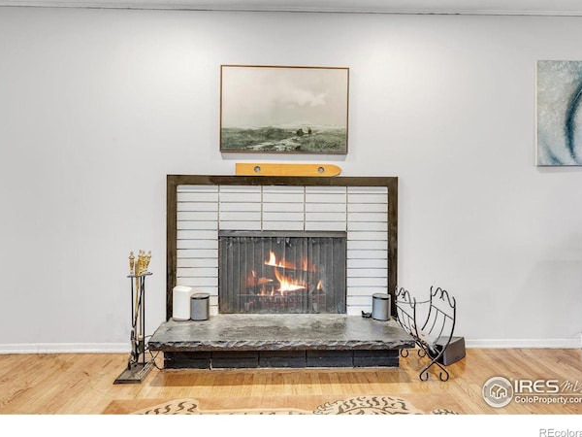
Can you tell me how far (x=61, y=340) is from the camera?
9.82 feet

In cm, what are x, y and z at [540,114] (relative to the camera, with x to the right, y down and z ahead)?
(186, -78, 306)

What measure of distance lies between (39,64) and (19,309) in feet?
5.83

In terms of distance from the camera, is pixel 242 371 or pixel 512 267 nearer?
pixel 242 371

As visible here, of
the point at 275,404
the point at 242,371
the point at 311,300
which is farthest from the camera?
the point at 311,300

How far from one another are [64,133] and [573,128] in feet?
12.3

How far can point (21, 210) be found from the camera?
296cm

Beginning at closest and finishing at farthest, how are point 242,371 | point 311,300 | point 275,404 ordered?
point 275,404, point 242,371, point 311,300

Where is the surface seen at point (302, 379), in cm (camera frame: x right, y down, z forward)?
(7, 97, 248)

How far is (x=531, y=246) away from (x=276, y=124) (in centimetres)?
212

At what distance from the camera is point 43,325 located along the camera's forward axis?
2.98m

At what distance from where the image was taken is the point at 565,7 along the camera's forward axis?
3014 millimetres

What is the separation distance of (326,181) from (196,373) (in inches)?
62.4

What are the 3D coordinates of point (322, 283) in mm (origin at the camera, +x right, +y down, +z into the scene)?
(236, 483, 3066)

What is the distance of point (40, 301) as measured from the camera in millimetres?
2984

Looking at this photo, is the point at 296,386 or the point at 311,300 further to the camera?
the point at 311,300

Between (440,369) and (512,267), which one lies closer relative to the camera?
(440,369)

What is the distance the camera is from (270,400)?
220 centimetres

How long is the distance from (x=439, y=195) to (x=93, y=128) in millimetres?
2601

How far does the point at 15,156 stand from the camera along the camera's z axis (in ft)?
9.70

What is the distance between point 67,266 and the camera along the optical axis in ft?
9.82

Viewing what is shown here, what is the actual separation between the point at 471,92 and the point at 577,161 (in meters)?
0.94

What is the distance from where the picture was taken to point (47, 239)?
117 inches
